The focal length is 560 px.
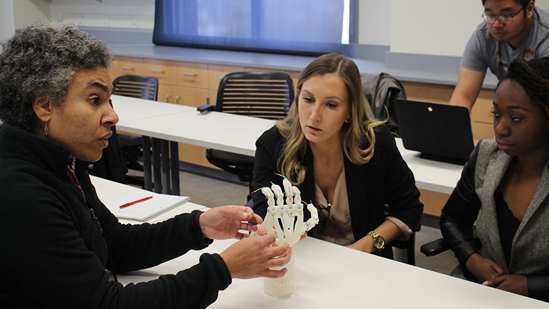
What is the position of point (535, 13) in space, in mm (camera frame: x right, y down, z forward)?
(1205, -654, 2583)

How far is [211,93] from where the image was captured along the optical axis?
4.69 meters

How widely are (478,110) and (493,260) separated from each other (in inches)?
73.4

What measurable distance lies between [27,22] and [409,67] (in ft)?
10.5

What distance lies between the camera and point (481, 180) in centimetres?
174

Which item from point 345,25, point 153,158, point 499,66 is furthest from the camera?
point 345,25

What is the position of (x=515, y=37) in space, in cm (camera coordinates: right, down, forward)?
(111, -54, 257)

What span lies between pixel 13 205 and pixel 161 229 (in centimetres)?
50

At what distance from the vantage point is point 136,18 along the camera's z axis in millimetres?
6222

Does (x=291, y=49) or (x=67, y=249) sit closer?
(x=67, y=249)

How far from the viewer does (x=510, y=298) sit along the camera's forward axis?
1.33 meters

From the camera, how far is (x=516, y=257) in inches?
64.9

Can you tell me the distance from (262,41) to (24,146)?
4.26 meters

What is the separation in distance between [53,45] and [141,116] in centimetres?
230

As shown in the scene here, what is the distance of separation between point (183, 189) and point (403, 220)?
271 centimetres

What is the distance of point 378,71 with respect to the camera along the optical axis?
3.96m

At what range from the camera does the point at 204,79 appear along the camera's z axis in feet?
15.5

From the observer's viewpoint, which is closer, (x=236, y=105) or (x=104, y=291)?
(x=104, y=291)

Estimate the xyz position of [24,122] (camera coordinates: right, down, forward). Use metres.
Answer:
(-0.48, -0.06, 1.10)

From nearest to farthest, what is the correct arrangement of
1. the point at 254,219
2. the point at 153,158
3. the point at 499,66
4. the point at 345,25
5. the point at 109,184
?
the point at 254,219 < the point at 109,184 < the point at 499,66 < the point at 153,158 < the point at 345,25

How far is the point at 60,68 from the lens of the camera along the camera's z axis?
1.10 m

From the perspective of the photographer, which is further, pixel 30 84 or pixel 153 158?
pixel 153 158

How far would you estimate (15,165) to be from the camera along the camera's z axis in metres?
1.06
